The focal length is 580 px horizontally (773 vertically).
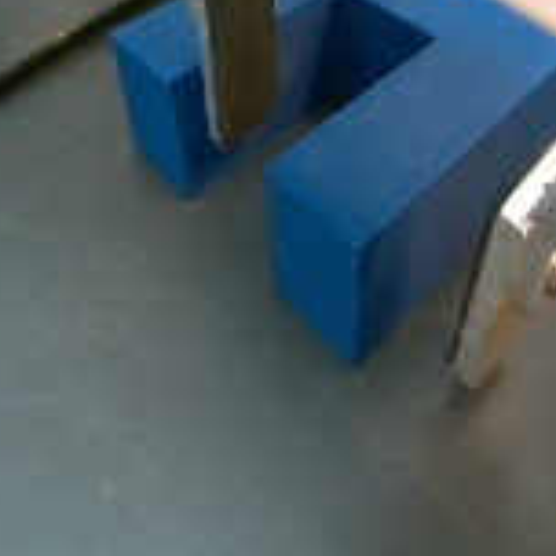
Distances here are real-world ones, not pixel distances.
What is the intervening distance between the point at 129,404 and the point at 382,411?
0.06 metres

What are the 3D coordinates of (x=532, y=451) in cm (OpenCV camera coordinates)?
(5.7, 2.9, 12.3)

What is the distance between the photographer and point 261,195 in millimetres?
177

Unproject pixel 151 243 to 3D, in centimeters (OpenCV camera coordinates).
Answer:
(-3.6, -0.7, 16.8)

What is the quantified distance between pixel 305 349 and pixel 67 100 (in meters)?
0.12

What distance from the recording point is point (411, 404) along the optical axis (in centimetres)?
13.2

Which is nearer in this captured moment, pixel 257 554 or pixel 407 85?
pixel 257 554

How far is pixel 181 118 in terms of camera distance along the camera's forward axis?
6.53 inches

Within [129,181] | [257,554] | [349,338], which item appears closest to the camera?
[257,554]

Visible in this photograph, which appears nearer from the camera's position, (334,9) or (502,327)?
(502,327)

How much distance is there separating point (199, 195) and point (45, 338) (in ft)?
0.18

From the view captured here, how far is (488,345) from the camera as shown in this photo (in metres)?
0.13

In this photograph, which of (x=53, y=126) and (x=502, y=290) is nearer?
(x=502, y=290)

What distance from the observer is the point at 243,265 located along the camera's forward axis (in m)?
0.16

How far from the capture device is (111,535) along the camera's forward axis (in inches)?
4.65

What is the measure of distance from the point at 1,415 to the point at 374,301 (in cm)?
9.0

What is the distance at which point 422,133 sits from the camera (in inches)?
5.46

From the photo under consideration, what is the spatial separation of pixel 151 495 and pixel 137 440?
0.01 metres

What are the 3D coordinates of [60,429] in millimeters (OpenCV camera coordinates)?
(-50, 26, 134)

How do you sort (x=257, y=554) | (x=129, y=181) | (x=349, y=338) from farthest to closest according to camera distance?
(x=129, y=181)
(x=349, y=338)
(x=257, y=554)

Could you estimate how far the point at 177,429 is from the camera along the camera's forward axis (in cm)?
13.2

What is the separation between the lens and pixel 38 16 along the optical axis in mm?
219

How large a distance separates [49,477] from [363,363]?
7.5cm
